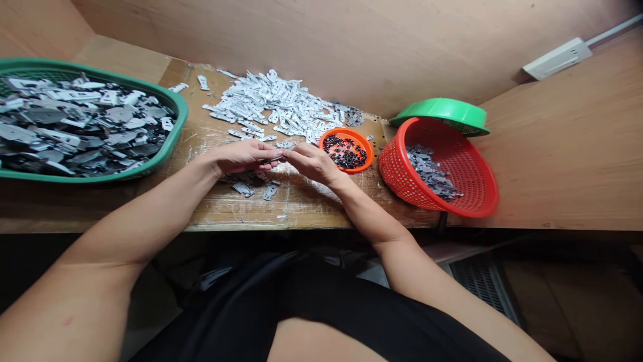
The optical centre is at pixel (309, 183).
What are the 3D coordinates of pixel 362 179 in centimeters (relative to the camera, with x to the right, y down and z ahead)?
(16.8, -1.6, 50.6)

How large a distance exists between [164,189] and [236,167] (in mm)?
119

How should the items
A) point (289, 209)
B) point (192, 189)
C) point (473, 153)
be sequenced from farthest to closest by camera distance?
point (473, 153) > point (289, 209) > point (192, 189)

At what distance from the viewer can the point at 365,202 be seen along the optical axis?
14.59 inches

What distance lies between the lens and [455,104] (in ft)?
1.520

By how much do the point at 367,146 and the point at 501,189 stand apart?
0.463 meters

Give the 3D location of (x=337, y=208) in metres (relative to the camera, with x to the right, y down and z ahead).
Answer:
(0.079, 0.088, 0.430)

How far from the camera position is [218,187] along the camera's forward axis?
0.352m

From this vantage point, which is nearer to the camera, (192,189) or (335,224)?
(192,189)

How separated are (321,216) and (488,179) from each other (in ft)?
1.987

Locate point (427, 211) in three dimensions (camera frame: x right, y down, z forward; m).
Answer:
(0.421, 0.134, 0.568)

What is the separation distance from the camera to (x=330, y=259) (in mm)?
532

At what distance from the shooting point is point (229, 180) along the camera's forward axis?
363 mm

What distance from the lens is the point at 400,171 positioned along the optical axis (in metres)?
0.427

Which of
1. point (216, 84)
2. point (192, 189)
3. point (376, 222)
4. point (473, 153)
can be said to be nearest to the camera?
point (192, 189)

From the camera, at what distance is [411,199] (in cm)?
46.3

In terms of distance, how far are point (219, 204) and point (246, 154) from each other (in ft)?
0.522

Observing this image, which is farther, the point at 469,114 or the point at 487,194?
the point at 487,194

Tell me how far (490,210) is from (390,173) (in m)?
0.298

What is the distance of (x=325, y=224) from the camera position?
1.332 ft

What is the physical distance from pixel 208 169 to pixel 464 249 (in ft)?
2.941

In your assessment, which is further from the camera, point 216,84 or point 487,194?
point 487,194

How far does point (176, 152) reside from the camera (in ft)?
1.134
